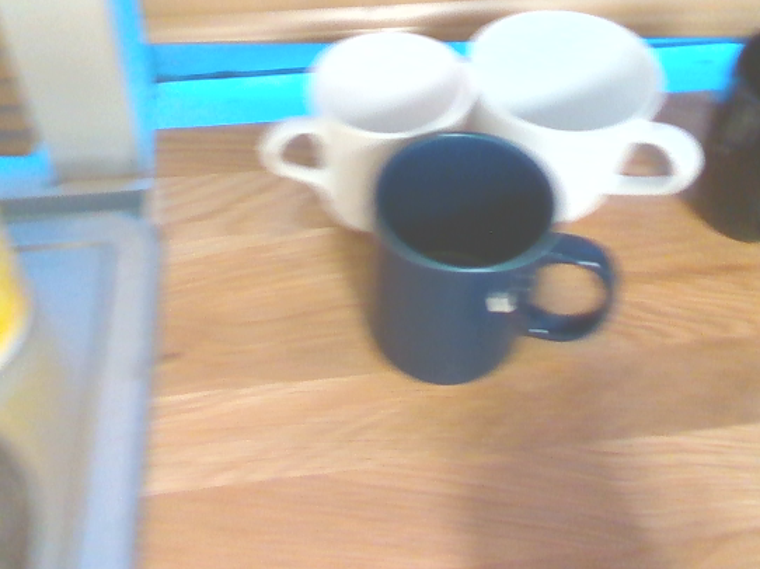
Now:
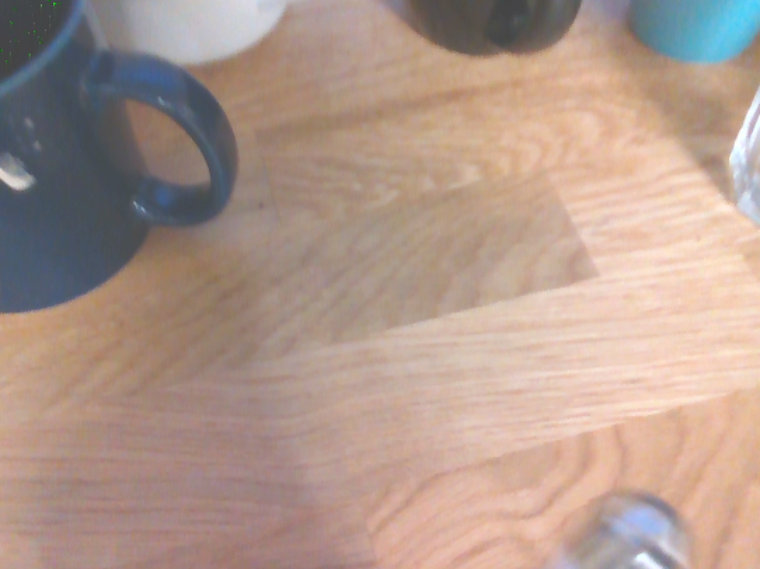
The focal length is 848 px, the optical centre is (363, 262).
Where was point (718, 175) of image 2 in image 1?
out of view
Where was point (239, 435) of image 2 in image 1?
[594, 487]
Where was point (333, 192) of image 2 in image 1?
[643, 328]
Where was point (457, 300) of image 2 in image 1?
[738, 417]
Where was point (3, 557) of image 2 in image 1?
[450, 542]
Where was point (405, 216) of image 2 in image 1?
[697, 352]
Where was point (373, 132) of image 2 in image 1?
[669, 288]
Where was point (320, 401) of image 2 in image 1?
[647, 473]
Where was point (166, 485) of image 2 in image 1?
[549, 513]
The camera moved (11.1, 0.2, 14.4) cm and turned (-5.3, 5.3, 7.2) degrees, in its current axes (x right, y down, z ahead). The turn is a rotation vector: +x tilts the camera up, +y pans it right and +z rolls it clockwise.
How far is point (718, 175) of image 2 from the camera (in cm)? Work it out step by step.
Match in image 1: out of view, so can't triangulate
Depth ≈ 30.1 cm
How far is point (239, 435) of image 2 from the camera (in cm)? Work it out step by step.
Match in image 1: (594, 487)
Lens distortion: small
Corrected for the turn = (594, 487) rotated by (5.3, -5.3, -7.2) degrees = (529, 377)
Shift in x = 529 − 239 = 290 px
Pixels from centre = 529 − 363 = 166 px
Depth = (focal length × move right − pixels from centre × move ahead) ÷ shift = (848 × 11.1 − 166 × 14.4) ÷ 290 = (9412.8 − 2390.4) ÷ 290 = 7022.4 ÷ 290 = 24.2 cm
